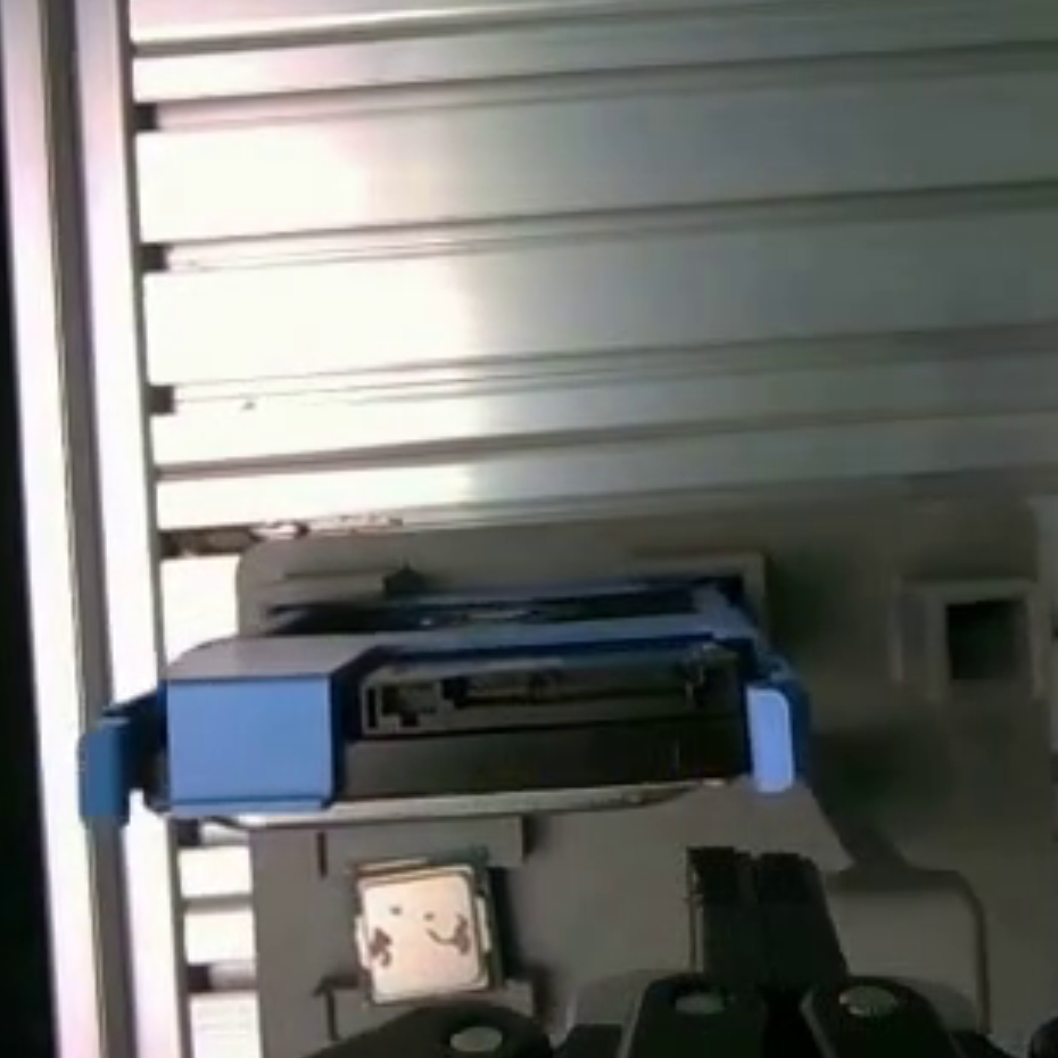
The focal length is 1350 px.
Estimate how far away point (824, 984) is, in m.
0.12
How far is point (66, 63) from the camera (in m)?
0.38
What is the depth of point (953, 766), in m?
0.37
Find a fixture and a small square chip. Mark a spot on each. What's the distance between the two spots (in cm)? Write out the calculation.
Fixture: pixel (957, 588), depth ~ 33.4 cm
Small square chip: pixel (428, 930), depth ~ 35.0 cm
Gap across the image ~ 16.2 cm
Depth gap = 35.0 - 33.4 = 1.6 cm
Total distance = sqrt(gap across the image**2 + depth gap**2) = sqrt(16.2**2 + 1.6**2) = 16.3 cm
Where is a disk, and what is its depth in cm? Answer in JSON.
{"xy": [482, 725], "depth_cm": 21.8}
